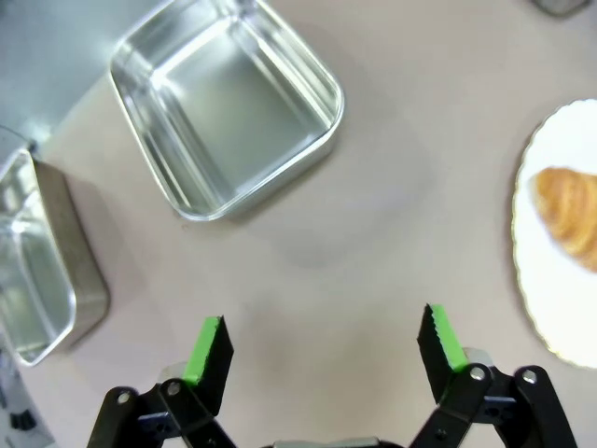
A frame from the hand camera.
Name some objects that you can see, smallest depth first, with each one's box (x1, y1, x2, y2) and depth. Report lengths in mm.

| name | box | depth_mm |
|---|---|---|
| croissant | [534, 167, 597, 273] | 178 |
| white plate | [512, 100, 597, 368] | 195 |
| silver metal tray | [111, 0, 344, 220] | 263 |
| silver metal tray | [0, 149, 107, 366] | 282 |

